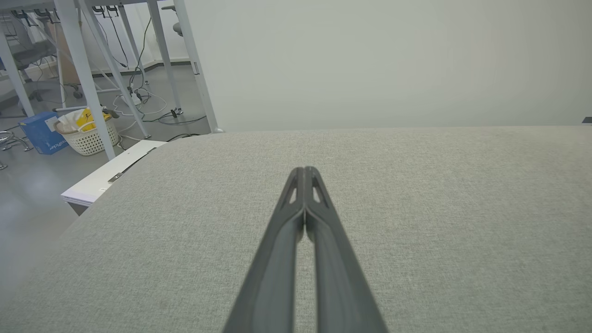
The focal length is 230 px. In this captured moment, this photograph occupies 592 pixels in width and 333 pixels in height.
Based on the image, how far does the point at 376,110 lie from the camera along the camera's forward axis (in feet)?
2.17

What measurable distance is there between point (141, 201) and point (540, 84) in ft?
3.12

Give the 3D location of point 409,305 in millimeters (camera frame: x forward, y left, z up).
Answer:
(186, -96, -125)

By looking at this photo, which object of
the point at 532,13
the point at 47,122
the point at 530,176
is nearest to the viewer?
the point at 530,176

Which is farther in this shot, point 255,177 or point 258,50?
point 258,50

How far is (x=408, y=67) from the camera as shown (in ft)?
1.92

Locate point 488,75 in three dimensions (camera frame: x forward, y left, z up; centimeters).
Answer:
(57.2, -50.7, 21.8)

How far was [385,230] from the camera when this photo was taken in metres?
0.24

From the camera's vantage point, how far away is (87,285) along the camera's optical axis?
8.72 inches

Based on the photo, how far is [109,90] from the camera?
81.37 inches

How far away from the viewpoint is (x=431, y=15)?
1.675 feet

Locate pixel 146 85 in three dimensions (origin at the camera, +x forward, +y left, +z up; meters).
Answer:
(2.180, 1.462, 0.723)

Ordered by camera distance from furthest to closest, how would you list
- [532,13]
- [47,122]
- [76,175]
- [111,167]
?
1. [47,122]
2. [76,175]
3. [111,167]
4. [532,13]

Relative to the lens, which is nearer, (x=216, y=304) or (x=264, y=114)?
(x=216, y=304)

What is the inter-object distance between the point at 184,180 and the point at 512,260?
41.1 centimetres

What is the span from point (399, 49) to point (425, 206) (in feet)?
1.50

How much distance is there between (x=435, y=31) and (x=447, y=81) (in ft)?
0.45

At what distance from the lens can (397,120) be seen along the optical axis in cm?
67.4

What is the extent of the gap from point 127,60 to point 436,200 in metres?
2.85

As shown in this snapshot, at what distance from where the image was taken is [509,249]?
0.704ft

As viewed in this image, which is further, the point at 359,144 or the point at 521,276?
the point at 359,144

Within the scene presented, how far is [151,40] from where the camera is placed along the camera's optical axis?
2.38 metres

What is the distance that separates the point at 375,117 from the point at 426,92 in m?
0.15
